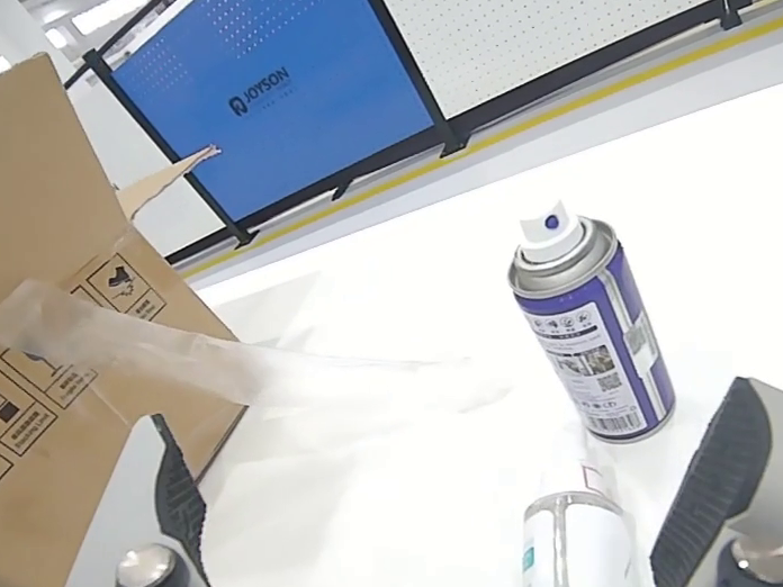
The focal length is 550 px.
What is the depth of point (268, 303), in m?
0.601
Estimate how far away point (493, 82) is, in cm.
232.0
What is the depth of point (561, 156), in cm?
196.2
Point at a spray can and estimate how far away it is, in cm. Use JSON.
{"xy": [573, 283], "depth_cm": 18.8}
